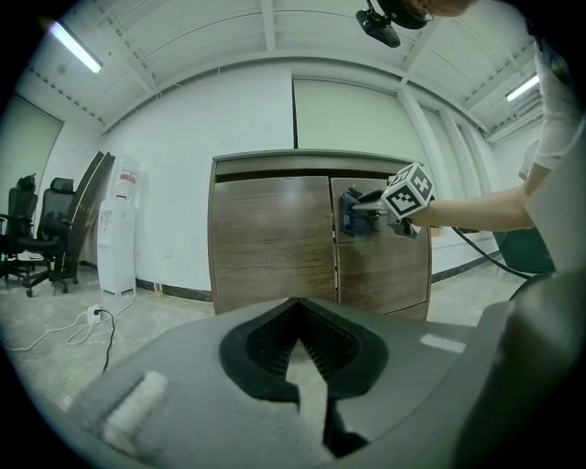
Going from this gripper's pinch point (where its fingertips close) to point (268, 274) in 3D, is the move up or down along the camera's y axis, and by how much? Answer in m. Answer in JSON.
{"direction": "down", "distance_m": 0.069}

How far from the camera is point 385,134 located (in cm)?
115.0

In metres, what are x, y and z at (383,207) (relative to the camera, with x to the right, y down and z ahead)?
(0.200, -0.053, 0.271)

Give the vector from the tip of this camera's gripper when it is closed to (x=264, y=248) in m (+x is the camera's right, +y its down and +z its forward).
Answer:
(-0.088, -0.004, 0.272)

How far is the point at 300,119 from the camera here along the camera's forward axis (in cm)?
116.1

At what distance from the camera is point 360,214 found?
35.5 centimetres

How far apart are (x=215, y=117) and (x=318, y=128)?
3.290 ft

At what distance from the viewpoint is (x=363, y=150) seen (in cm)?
114.7

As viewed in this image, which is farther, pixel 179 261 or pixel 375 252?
pixel 179 261

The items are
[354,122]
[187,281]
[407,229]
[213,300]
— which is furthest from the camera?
[354,122]

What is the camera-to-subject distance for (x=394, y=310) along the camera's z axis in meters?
0.36

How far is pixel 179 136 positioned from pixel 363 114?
1.95m

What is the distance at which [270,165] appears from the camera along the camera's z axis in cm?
39.6

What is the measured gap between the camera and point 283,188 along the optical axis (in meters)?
0.39

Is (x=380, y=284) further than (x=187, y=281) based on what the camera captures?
No

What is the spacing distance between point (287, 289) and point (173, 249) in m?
1.09

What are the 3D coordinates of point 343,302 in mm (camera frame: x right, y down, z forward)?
(152, 213, 370)

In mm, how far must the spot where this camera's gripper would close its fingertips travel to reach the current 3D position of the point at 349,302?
346

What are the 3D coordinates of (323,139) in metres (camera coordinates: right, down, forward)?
(0.293, -0.866, 1.149)

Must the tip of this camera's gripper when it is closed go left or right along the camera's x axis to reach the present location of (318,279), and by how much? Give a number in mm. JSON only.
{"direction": "right", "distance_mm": 65}

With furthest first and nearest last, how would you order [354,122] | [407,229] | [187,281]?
[354,122] > [187,281] > [407,229]

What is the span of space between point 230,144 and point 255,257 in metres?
1.08

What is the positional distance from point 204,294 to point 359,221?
1120 mm

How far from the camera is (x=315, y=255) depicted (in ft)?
1.26

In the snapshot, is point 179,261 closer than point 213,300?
No

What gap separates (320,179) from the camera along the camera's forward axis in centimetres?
39.7

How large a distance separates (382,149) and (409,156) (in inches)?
14.66
